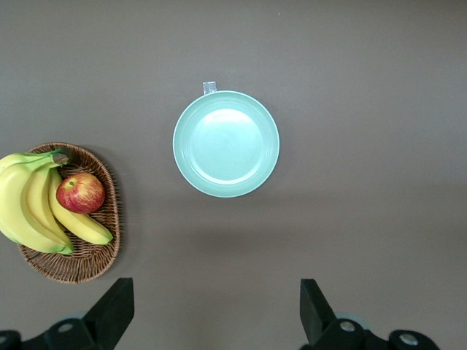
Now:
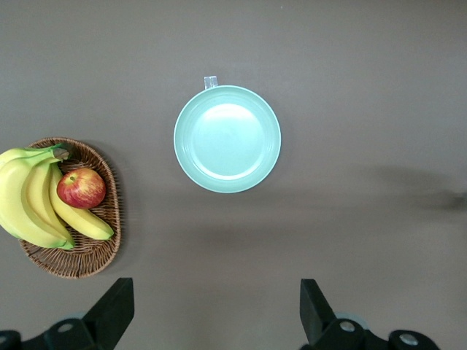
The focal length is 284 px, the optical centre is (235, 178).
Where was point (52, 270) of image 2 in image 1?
[51, 275]
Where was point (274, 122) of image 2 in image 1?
[273, 127]
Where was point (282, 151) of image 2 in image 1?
[281, 155]
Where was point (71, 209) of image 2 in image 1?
[71, 214]
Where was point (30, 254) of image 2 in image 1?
[29, 259]
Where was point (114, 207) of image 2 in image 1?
[114, 212]
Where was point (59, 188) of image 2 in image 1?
[58, 193]
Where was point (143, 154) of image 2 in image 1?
[142, 158]
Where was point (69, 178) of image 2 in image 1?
[69, 183]
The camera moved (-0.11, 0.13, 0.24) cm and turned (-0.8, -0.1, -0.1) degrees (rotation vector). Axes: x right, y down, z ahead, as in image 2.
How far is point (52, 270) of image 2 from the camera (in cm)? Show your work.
In image 1: (51, 275)
Lens distortion: small
Without the rotation = (51, 275) rotated by (0.8, 0.1, 0.1) degrees = (52, 270)
Shift in x = 52 − 52 = 0 px, too small to triangulate
Depth by eye ≈ 56.2 cm
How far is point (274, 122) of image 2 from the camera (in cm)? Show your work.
In image 1: (273, 127)
Lens distortion: small
Without the rotation = (273, 127) rotated by (0.8, 0.1, 0.1) degrees = (274, 123)
Shift in y = 123 − 122 = 1 px, too small to triangulate
Depth by eye ≈ 51.9 cm
